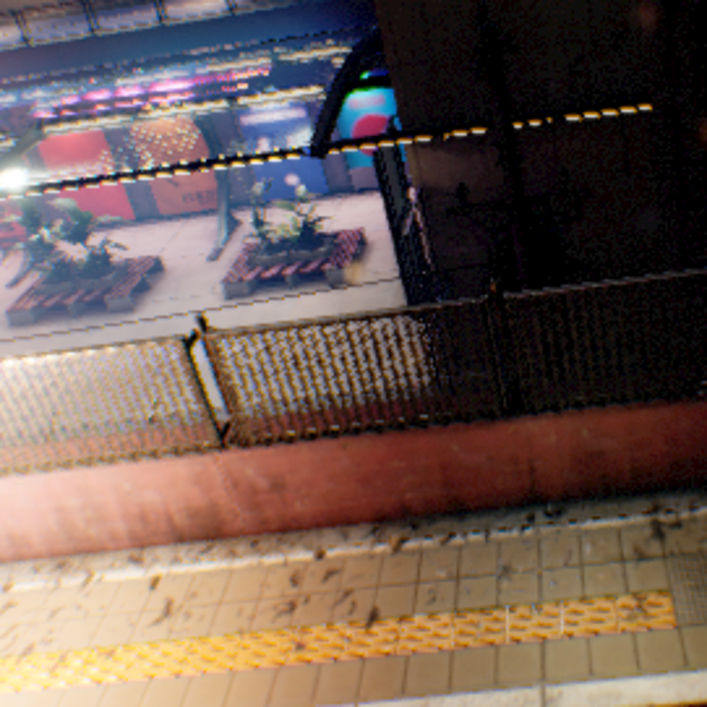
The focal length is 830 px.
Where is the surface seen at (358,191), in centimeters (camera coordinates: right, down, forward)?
(33, -619, 3139)

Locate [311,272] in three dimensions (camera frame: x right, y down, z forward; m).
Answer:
(-1.11, -2.63, 26.41)

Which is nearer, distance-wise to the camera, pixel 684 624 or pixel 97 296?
pixel 684 624

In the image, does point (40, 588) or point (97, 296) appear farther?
point (97, 296)

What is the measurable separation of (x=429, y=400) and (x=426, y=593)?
158cm

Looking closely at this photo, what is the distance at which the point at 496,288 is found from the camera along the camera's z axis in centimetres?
672

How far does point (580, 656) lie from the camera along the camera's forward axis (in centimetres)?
647

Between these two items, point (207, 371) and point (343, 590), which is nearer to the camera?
point (343, 590)

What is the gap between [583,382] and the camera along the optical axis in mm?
6901

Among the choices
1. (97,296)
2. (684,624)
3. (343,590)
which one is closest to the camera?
(684,624)

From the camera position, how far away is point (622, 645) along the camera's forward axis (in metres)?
6.42

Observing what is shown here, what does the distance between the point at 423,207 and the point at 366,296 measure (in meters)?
6.73

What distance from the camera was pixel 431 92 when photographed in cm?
1686

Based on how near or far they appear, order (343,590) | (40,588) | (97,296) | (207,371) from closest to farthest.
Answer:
(343,590), (40,588), (207,371), (97,296)

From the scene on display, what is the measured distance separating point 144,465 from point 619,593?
14.0 feet

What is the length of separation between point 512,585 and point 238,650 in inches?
88.6

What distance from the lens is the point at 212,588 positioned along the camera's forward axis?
8152 mm

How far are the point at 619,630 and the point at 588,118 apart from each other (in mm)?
12548

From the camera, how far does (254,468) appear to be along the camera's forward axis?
8.03 metres

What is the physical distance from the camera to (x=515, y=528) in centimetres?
766

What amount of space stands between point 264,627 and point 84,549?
2.25 meters

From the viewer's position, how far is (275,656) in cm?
734

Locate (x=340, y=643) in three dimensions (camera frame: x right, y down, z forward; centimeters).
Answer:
(-1, 222, 723)
